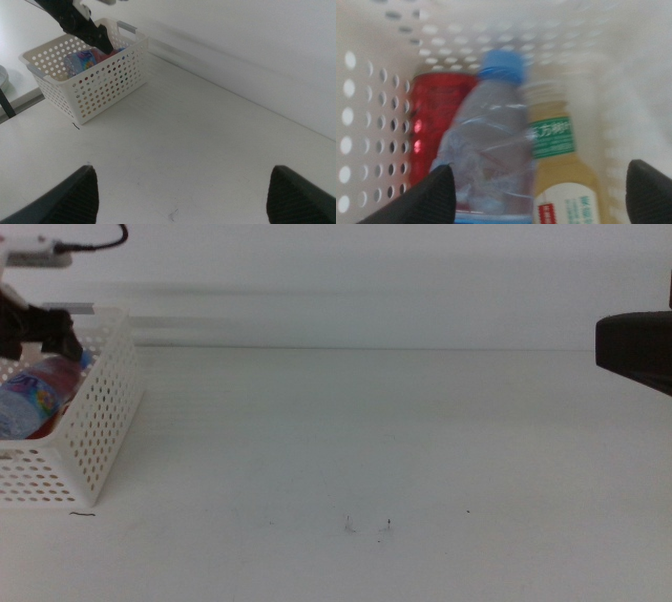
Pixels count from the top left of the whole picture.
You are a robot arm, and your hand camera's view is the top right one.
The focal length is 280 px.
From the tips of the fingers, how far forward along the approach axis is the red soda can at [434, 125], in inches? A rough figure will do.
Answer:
4 in
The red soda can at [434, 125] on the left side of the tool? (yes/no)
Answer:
yes
